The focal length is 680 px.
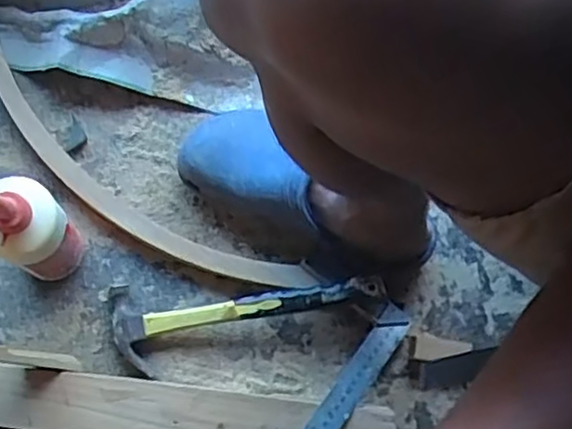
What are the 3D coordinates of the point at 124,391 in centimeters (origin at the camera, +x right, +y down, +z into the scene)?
(-14.9, 16.5, 61.3)

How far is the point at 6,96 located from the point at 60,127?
0.065 meters

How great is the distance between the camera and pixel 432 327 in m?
0.712

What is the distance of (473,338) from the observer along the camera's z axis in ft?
2.341

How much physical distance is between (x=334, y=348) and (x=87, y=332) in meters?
0.248

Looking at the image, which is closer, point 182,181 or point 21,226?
point 21,226

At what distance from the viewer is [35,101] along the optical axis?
69.6cm

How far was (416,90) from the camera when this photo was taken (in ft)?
0.863

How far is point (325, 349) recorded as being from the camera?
0.693 meters

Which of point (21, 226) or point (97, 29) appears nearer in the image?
point (21, 226)

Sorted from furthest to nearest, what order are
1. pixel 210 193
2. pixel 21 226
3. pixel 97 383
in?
pixel 210 193, pixel 97 383, pixel 21 226

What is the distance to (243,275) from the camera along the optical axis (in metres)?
0.679

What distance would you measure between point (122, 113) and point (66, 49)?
8.6cm

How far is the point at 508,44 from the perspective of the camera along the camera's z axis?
0.261 metres

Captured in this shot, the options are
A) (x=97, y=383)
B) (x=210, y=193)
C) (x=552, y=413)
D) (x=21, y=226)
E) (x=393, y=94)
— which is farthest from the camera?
(x=210, y=193)

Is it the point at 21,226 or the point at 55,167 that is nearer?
the point at 21,226

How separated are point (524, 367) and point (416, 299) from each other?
0.347 m

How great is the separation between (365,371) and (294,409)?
0.247 ft

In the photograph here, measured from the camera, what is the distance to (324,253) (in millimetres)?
706

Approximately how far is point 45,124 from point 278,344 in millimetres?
329

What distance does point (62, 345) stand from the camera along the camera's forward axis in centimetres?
65.3

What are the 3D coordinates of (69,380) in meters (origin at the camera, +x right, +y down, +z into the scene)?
(-0.200, 0.154, 0.605)

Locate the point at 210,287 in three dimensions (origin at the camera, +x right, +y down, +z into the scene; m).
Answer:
(-0.077, 0.074, 0.691)
